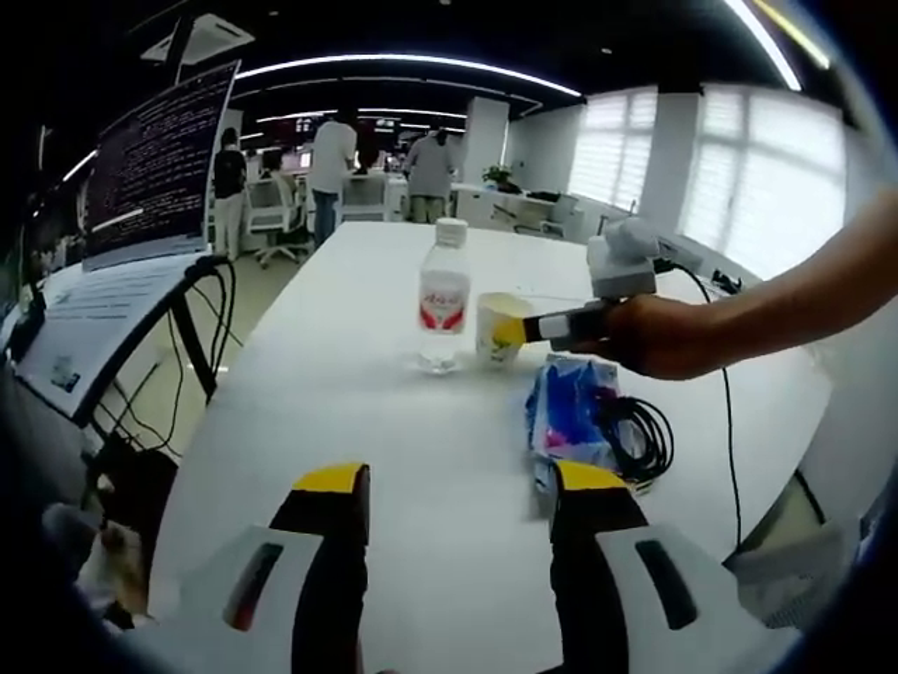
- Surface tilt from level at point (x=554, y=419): 5 deg
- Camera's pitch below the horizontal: 33 deg
